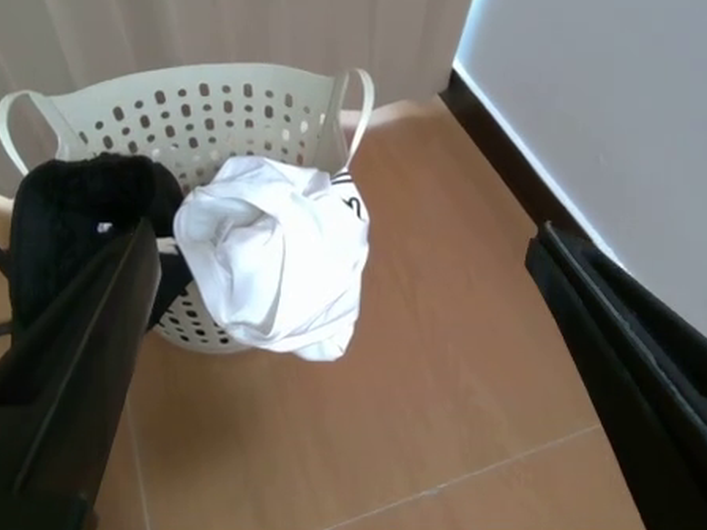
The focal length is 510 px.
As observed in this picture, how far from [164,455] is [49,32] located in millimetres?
688

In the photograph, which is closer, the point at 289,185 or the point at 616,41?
the point at 289,185

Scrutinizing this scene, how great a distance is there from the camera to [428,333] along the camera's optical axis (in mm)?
906

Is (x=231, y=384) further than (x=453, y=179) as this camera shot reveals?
No

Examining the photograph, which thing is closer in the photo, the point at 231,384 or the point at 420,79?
the point at 231,384

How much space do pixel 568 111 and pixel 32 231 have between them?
86.4 cm

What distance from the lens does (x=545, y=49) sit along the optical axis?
37.45 inches

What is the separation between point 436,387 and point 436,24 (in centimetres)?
74.1

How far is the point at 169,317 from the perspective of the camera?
70.0cm

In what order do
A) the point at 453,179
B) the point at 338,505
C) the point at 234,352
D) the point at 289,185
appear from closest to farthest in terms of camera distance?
the point at 289,185, the point at 338,505, the point at 234,352, the point at 453,179

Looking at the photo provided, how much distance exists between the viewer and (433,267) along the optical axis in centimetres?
98.8

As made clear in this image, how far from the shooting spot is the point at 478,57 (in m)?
1.133

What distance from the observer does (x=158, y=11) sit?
815 millimetres

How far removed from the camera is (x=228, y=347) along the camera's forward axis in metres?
0.806

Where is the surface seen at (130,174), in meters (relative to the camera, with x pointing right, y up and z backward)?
(-0.247, 0.101, -0.552)

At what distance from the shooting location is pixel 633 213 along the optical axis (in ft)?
2.865

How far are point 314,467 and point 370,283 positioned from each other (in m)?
0.341

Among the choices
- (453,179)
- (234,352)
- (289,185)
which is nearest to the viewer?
(289,185)

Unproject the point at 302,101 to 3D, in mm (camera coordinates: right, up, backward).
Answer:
(-79, 253, -794)

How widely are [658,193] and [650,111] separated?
0.123 m

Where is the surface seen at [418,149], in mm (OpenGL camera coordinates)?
(146, 261, -1176)

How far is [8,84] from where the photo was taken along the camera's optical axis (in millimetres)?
853

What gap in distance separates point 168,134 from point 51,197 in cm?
32.7
